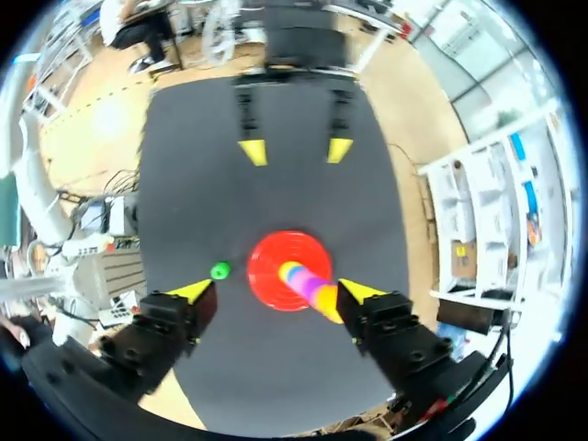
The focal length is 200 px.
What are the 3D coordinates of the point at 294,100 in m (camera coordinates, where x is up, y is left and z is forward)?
(0.300, -0.030, 0.447)

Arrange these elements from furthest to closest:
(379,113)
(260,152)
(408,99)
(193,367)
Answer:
(408,99), (379,113), (193,367), (260,152)

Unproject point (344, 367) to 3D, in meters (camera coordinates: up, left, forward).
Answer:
(-0.410, -0.163, 0.380)

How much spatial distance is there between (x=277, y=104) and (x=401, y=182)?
1241 millimetres

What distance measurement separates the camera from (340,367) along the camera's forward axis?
1.243 ft

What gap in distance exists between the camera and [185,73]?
3.954 feet

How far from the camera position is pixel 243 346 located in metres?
0.358

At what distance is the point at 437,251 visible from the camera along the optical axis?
4.136 ft

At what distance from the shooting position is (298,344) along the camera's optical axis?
376 mm

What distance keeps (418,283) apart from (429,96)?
7.200 ft

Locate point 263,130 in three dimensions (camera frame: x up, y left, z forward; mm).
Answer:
(197, 47, 425)

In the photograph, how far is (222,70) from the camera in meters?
1.243

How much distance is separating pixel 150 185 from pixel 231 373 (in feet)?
1.613

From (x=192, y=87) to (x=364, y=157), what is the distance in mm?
507

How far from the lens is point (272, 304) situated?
0.362 m

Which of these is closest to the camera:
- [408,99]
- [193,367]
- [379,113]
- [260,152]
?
[260,152]

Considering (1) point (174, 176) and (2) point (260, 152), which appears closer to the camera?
(2) point (260, 152)

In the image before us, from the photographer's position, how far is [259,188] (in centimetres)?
40.8

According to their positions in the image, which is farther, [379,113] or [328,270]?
[379,113]

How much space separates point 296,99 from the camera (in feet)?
1.472

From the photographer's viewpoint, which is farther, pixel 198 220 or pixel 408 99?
pixel 408 99

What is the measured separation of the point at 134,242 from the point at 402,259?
112.2 cm

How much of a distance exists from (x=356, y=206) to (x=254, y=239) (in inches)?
9.55
